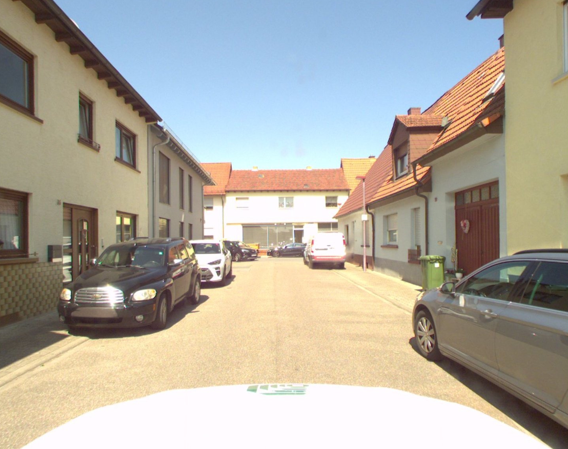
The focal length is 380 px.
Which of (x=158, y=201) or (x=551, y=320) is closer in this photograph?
(x=551, y=320)

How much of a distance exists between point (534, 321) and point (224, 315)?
19.3 feet

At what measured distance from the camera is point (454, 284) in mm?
4421

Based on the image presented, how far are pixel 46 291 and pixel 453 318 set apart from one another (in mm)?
7987

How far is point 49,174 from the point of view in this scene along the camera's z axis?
8.27 metres

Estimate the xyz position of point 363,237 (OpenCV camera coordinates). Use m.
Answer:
(4.32, 0.73, 21.17)

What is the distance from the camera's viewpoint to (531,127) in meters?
7.35

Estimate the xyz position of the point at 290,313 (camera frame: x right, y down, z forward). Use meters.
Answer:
(0.11, 1.80, 7.74)

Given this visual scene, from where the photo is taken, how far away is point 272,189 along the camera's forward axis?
126 feet

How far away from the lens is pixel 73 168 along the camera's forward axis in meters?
9.35

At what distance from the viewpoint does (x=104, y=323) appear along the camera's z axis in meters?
5.87

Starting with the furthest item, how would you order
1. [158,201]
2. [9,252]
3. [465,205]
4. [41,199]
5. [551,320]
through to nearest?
1. [158,201]
2. [465,205]
3. [41,199]
4. [9,252]
5. [551,320]

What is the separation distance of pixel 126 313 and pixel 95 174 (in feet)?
19.6

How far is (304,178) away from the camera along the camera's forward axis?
1616 inches

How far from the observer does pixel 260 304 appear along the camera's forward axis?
29.1 feet

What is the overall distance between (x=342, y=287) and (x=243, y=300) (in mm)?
3827

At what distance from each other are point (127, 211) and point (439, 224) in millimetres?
9904

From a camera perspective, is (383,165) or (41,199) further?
(383,165)

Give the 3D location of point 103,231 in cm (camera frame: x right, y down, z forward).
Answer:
(-522, 21, 1082)

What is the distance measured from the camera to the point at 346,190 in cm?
3870

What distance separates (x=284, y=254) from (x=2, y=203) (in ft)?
94.4

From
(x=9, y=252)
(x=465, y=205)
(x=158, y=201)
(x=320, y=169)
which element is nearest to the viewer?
(x=9, y=252)
